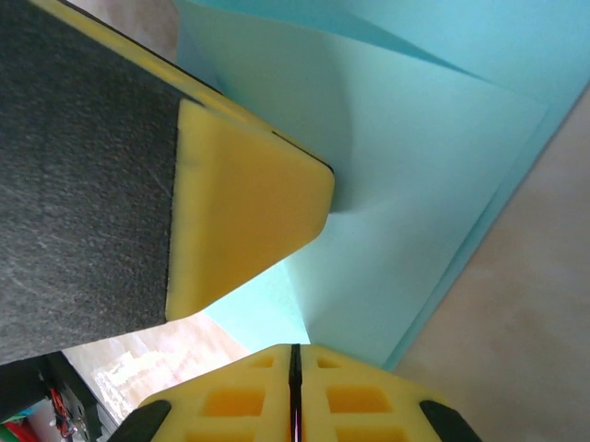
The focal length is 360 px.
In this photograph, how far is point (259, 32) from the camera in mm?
84

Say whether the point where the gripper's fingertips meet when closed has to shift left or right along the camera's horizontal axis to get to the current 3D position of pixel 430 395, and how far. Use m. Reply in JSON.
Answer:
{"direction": "right", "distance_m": 0.024}

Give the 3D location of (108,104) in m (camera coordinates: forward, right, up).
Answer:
(0.044, -0.023, 0.015)

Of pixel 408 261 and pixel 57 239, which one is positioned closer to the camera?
pixel 57 239

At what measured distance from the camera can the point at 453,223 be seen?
0.068 m

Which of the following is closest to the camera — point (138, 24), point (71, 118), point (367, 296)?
point (71, 118)

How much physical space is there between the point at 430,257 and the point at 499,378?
2.7 centimetres

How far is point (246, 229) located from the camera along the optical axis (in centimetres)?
6.0

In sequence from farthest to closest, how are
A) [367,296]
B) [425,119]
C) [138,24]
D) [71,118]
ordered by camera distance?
[138,24], [367,296], [425,119], [71,118]

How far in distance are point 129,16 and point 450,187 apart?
4.40 inches

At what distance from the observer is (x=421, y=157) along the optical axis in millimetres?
68

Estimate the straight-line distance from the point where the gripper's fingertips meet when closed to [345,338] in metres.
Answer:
0.014

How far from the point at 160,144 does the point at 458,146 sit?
49 millimetres

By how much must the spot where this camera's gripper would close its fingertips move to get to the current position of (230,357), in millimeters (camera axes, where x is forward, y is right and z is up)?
(44, -25, -15)

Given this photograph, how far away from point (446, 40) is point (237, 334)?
10.8 centimetres

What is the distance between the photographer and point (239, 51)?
89 millimetres

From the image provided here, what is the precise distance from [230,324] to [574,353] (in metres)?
0.099

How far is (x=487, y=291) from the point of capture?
0.223 ft

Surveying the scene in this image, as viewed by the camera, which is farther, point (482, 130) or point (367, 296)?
point (367, 296)

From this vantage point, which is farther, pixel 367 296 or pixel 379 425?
pixel 367 296

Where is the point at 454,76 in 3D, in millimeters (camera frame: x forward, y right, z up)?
(61, 27, 25)

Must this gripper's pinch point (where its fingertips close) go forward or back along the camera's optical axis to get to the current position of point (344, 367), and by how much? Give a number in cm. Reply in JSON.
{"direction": "back", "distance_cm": 1.7}

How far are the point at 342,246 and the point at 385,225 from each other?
0.043ft

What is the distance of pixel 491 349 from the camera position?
0.071 m

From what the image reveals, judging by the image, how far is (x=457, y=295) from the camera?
0.236ft

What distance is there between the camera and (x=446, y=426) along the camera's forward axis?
0.056 meters

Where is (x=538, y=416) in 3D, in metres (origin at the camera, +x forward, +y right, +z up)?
(0.069, 0.047, -0.037)
